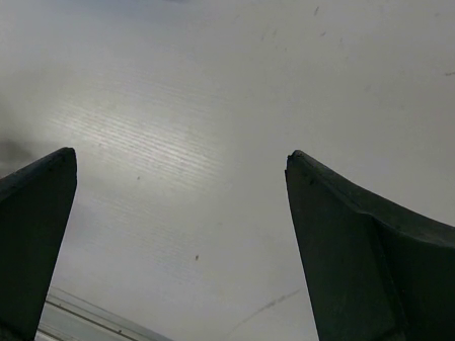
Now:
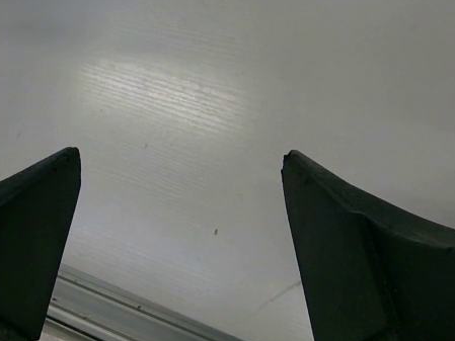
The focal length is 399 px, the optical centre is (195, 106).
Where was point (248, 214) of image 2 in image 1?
[226, 242]
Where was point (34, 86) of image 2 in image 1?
[39, 120]
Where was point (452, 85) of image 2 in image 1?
[397, 137]
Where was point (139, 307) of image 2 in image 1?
[120, 331]
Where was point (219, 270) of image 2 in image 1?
[198, 294]
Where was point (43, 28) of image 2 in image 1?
[52, 70]
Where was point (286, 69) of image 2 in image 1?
[263, 117]
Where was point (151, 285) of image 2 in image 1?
[134, 308]
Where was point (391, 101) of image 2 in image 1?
[349, 148]
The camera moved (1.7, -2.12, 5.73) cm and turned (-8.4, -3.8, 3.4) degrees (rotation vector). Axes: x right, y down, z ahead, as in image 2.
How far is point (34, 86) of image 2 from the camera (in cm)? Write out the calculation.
Same point in image 1: (39, 120)
Lens distortion: small
With the camera's turn undone = (39, 120) rotated by (8.4, 3.8, -3.4) degrees = (68, 70)
Shift in x = 68 - 34 = 34 px
Pixels from centre = 68 - 195 = -127 px
Depth = (focal length * move right - pixels from centre * move ahead) / shift = (399 * 1.7 - (-127) * 5.73) / 34 = (678.3 - (-727.71)) / 34 = 1406.01 / 34 = 41.4 cm
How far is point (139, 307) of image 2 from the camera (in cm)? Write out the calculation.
Same point in image 1: (120, 331)
Lens distortion: small
With the camera's turn undone = (120, 331) rotated by (8.4, 3.8, -3.4) degrees = (162, 261)
Shift in y = 261 - 307 = -46 px
Pixels from centre = 261 - 106 = 155 px
Depth = (focal length * move down - pixels from centre * move ahead) / shift = (399 * (-2.12) - 155 * 5.73) / (-46) = (-845.88 - 888.15) / (-46) = -1734.03 / (-46) = 37.7 cm
